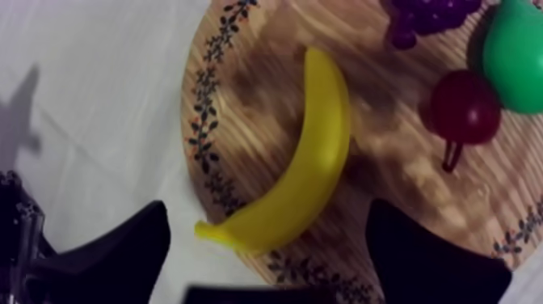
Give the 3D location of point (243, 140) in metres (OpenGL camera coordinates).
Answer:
(-0.026, 0.009, -0.222)

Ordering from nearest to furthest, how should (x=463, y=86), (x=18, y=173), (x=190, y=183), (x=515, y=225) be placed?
(x=463, y=86)
(x=515, y=225)
(x=190, y=183)
(x=18, y=173)

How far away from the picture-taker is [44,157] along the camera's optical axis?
0.941ft

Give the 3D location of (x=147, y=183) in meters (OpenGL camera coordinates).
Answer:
(-0.113, -0.026, -0.251)

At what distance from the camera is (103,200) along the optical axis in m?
0.264

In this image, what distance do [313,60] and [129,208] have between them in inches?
7.91

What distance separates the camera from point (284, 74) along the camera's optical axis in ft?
0.716

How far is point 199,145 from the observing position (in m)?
0.225

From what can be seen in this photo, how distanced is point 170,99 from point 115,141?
0.234 ft

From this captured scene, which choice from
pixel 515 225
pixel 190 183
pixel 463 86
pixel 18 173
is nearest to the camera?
pixel 463 86

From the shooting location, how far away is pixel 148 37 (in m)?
0.248

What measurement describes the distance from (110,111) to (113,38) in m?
0.073

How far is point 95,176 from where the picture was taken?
26.6 centimetres

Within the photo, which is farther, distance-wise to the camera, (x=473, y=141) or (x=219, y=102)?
(x=219, y=102)

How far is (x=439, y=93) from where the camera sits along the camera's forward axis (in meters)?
0.161

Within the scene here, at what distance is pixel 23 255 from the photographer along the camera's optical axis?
28.7 cm

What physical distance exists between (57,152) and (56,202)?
57mm

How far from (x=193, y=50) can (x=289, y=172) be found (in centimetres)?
12.0

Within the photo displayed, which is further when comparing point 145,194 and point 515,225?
point 145,194

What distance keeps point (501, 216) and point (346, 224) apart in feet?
0.379

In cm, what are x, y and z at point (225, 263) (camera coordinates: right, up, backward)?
(-4.3, -8.7, -23.6)

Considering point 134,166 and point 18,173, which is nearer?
point 134,166

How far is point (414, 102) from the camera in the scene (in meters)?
0.198
